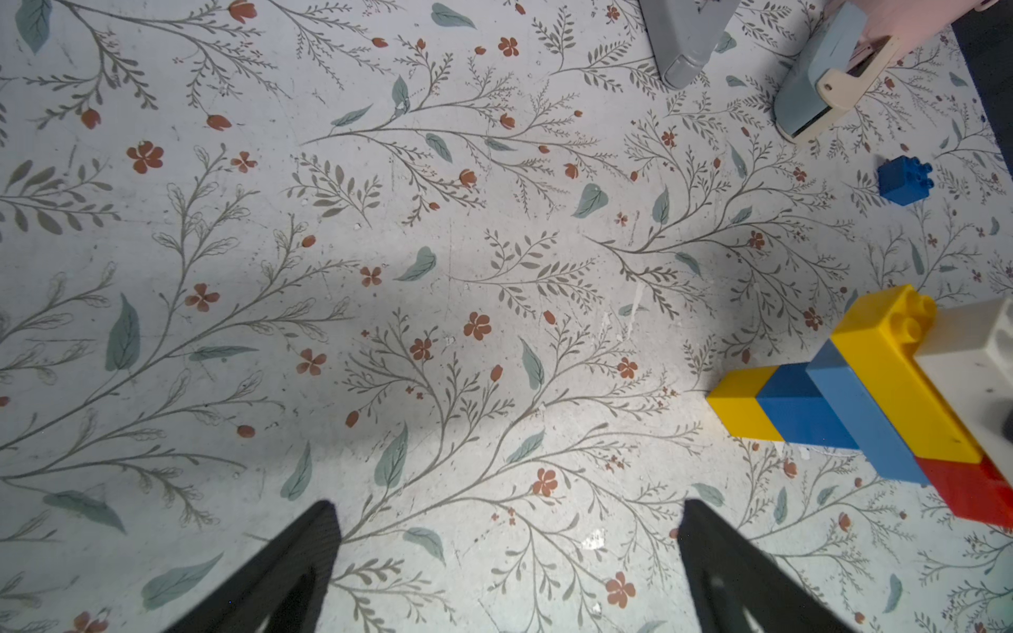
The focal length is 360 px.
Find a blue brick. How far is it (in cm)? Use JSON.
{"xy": [905, 183], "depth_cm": 32.9}
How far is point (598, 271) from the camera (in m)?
0.25
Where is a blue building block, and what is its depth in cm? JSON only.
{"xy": [891, 458], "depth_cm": 16.6}
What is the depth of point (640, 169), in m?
0.28
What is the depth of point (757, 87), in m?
0.33
